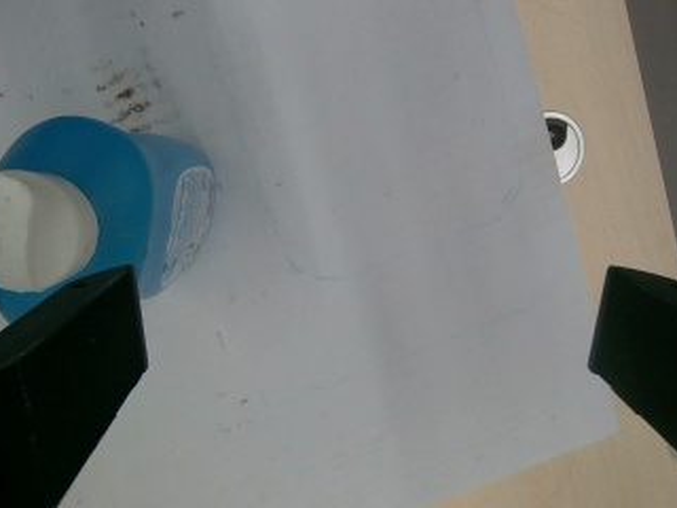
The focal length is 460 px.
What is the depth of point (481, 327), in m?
0.34
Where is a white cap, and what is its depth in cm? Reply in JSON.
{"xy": [26, 231], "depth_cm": 11.3}
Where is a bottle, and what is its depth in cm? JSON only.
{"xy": [94, 202], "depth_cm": 13.9}
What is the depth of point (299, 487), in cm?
34.2
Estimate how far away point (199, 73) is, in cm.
29.6
